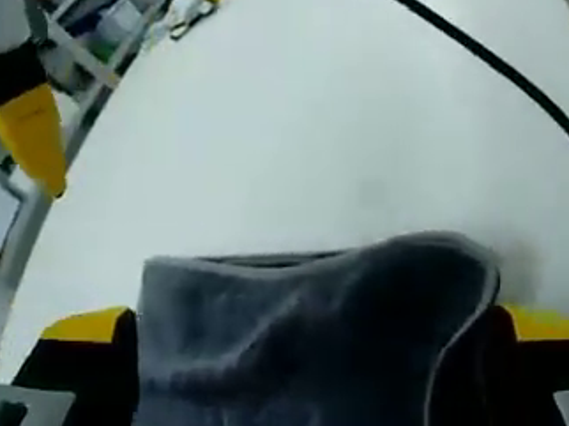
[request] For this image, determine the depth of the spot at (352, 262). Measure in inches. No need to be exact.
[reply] ~8 in
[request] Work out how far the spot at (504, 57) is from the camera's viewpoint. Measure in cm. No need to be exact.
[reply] ~21 cm
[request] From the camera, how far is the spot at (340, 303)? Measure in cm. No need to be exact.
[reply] ~19 cm
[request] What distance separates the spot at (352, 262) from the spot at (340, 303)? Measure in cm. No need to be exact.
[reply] ~2 cm
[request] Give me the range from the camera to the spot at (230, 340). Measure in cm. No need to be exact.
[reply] ~24 cm
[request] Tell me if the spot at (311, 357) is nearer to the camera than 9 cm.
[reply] nope
